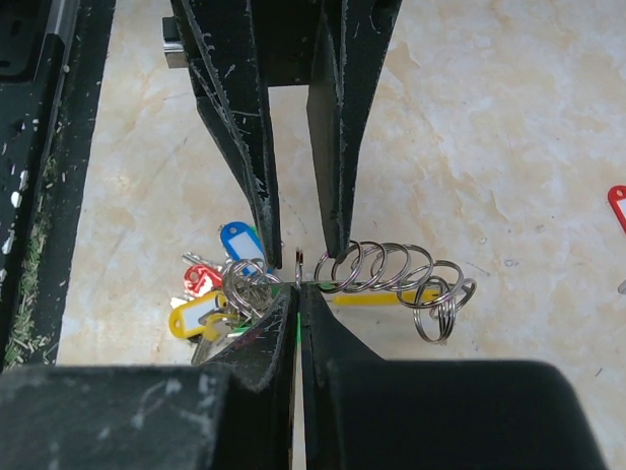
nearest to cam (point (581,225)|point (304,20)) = point (304,20)
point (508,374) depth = 0.034 m
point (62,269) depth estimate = 0.283 m
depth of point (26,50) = 0.307 m
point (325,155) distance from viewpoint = 0.135 m
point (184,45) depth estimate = 0.145 m
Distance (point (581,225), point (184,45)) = 0.302 m
